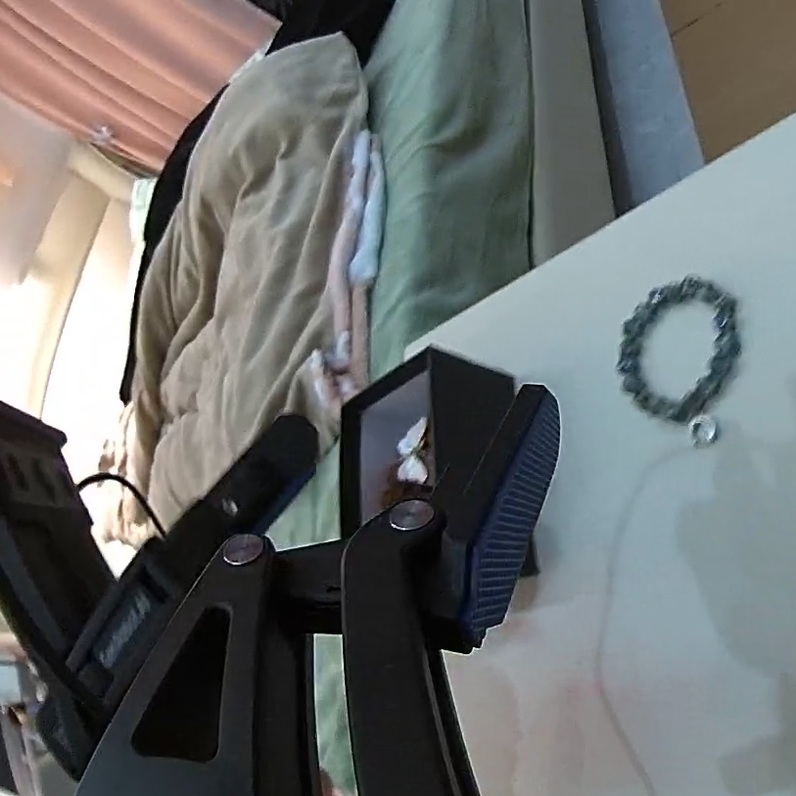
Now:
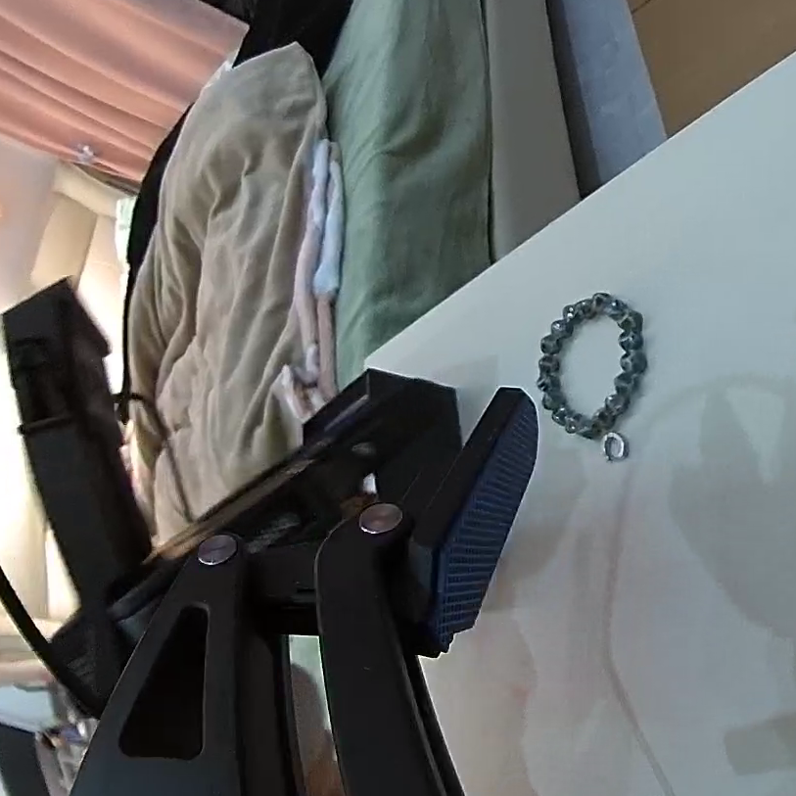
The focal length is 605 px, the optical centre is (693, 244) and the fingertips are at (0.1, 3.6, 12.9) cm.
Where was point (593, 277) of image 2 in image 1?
[681, 264]
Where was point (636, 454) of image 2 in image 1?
[721, 440]
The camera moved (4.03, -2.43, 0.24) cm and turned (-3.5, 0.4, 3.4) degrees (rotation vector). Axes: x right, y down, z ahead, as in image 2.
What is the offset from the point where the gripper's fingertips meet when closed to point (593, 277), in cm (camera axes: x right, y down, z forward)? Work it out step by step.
Match in image 1: (681, 264)
Lens distortion: small
Corrected for the turn = (681, 264) rotated by (3.5, -0.4, -3.4) degrees = (677, 228)
Disparity in x = 677 − 593 = 84 px
Pixels from centre = 677 − 693 = -16 px
Depth = (focal length × move right − pixels from centre × move ahead) / disparity = (605 × 4.03 − (-16) × 0.24) / 84 = (2438.15 − (-3.84)) / 84 = 2441.99 / 84 = 29.1 cm
Right of the camera = (x − centre x) × depth / focal length = (593 − 693) × 29.1 / 605 = -4.8 cm
Down from the camera = (y − centre y) × depth / focal length = (277 − 244) × 29.1 / 605 = 1.6 cm
From the fingertips = (right, down, depth) − fingertips = (-4.8, 1.6, 29.1) − (0.1, 3.6, 12.9) = (-4.9, -2.0, 16.2) cm
Between the fingers? no
